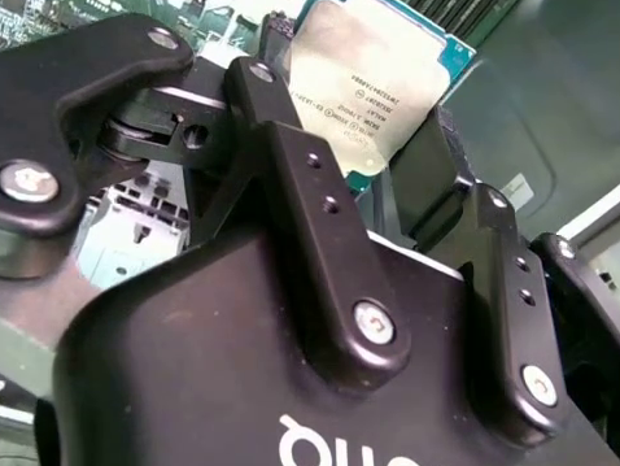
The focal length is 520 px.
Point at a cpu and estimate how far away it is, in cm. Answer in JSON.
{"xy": [378, 69], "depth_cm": 12.9}
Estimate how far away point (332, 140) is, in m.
0.137
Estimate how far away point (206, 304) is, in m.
0.061
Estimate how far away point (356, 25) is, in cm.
12.4
